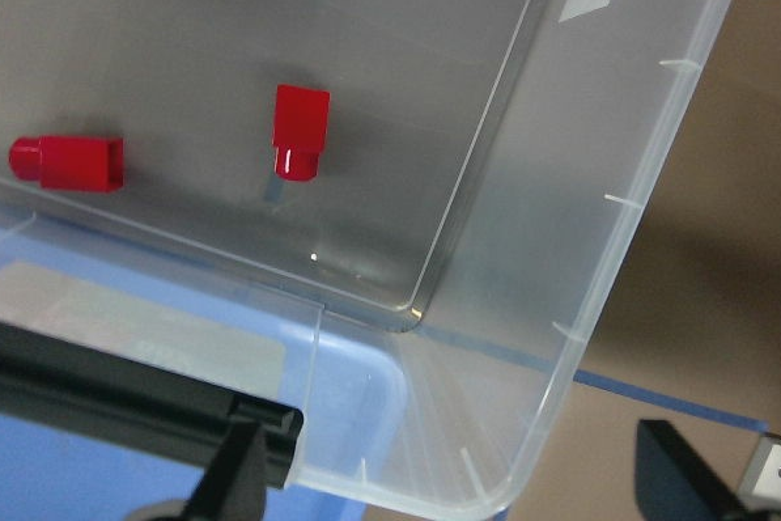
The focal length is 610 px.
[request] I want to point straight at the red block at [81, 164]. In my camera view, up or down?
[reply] Up from the camera's view.
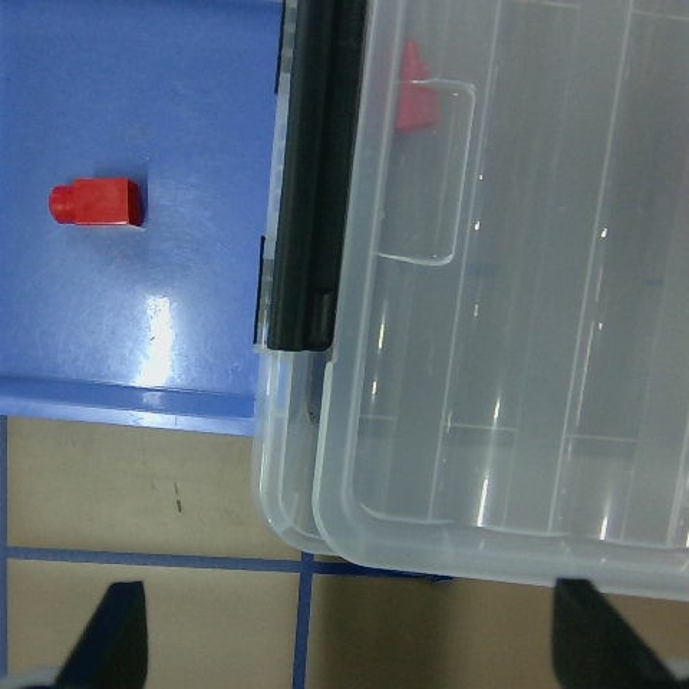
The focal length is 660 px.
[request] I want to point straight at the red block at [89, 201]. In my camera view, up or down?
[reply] Up from the camera's view.
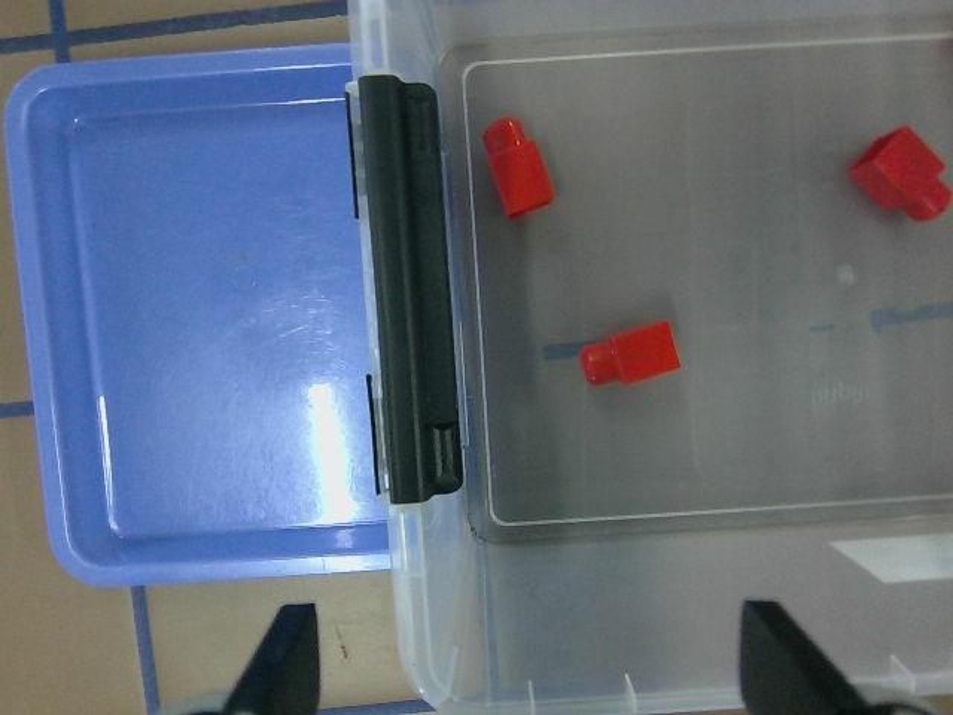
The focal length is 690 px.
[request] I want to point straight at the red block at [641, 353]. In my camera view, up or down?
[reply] Up from the camera's view.
